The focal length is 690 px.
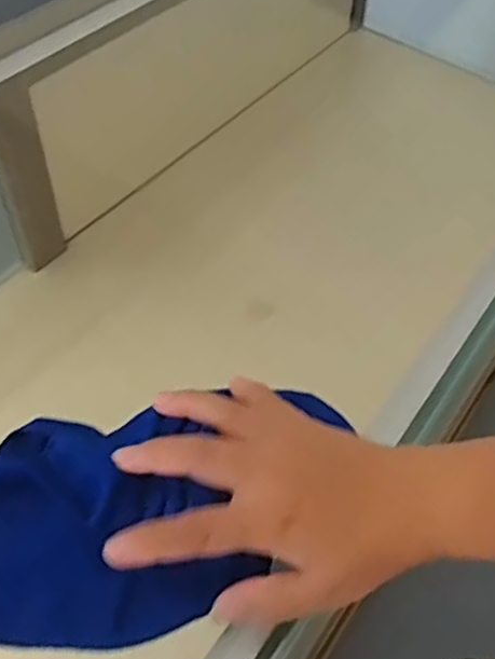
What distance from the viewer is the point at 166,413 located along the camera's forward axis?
37.7 cm

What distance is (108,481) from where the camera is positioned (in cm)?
38.7

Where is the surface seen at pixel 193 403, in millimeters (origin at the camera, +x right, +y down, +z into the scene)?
(-28, 38, 370)

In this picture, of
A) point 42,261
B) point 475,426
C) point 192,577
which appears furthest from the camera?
point 475,426

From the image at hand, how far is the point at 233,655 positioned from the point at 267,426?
0.119 m

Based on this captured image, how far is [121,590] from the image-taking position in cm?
36.6

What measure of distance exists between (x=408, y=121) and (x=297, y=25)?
0.773 feet

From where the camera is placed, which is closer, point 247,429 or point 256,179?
point 247,429

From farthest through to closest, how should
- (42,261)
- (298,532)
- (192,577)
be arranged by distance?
1. (42,261)
2. (192,577)
3. (298,532)

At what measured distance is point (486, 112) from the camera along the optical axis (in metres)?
1.064

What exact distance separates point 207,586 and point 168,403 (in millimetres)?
93

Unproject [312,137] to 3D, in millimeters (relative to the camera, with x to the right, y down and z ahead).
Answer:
(99, -293, 1028)

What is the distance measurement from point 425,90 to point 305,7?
0.243 meters

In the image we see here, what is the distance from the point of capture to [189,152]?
1.000m

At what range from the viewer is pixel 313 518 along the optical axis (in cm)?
32.6

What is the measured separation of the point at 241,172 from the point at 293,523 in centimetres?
77.3

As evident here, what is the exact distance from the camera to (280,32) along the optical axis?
953 millimetres

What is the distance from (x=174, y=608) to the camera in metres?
0.360

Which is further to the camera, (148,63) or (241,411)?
(148,63)

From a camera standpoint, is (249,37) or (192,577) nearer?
(192,577)

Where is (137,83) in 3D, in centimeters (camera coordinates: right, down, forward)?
(-15.1, -33.8, 93.7)

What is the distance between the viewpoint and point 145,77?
3.078 feet

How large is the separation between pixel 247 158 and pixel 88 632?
0.780 meters
